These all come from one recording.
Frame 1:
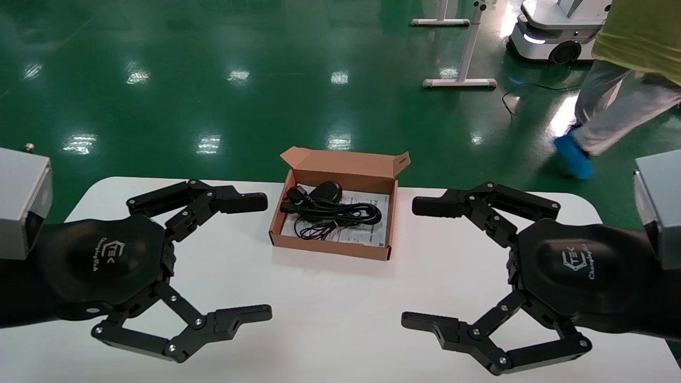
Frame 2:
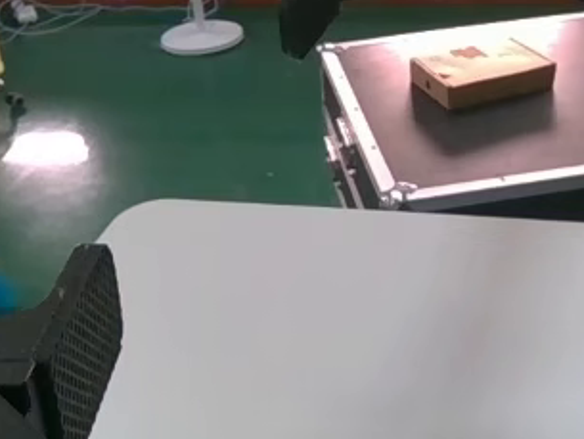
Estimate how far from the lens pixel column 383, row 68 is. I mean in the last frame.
Approx. 1.66 metres.
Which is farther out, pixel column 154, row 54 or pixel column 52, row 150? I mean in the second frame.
Pixel column 154, row 54.
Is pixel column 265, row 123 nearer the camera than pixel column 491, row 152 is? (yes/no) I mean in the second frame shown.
No.
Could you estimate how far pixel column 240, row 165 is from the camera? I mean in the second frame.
Approx. 2.55 metres.
